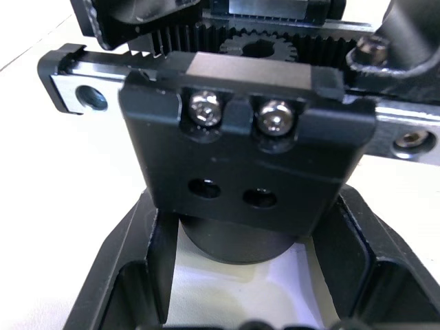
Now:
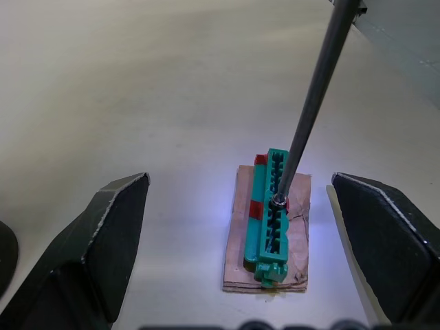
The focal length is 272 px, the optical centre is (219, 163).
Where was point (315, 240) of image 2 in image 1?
out of view
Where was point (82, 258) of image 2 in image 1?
on the gripper
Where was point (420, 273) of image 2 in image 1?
on the gripper
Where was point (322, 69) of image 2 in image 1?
on the gripper
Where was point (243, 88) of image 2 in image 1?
out of view
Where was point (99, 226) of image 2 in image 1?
on the gripper
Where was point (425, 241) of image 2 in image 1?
on the gripper
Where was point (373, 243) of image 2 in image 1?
on the gripper
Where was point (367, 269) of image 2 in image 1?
on the gripper
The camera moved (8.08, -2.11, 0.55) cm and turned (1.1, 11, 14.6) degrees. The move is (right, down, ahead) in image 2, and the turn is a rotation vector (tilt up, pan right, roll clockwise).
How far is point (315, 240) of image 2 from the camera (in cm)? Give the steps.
In image 1: out of view, so can't triangulate
Estimated depth ≈ 9.5 cm
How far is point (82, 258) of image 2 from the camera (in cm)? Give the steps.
In image 1: it moves with the camera, so can't triangulate
Estimated depth ≈ 5.7 cm
